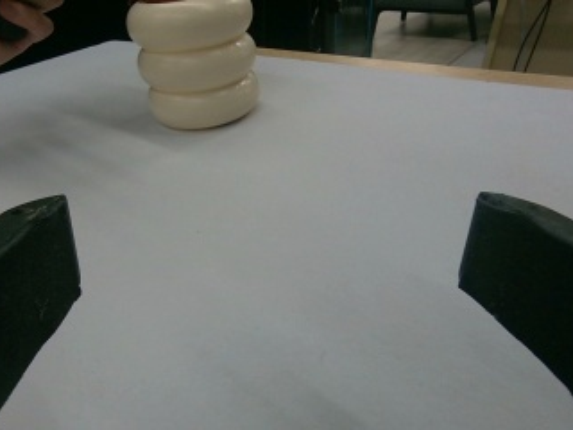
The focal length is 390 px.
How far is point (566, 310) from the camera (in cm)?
6.8
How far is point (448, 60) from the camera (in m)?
2.57
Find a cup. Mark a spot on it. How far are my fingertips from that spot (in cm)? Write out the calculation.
Where the fingertips would meet: at (271, 237), depth ≈ 11.2 cm
Cup: at (197, 68), depth ≈ 30.3 cm
Ahead = object depth − fingertip depth = 30.3 − 11.2 = 19.1 cm
Right of the fingertips ≈ -4.3 cm
Down from the fingertips ≈ -12.0 cm
Distance = √(ahead² + right² + down²) = √(19.1² + (-4.3)² + (-12.0)²) = 23.0 cm
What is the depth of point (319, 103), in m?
0.36
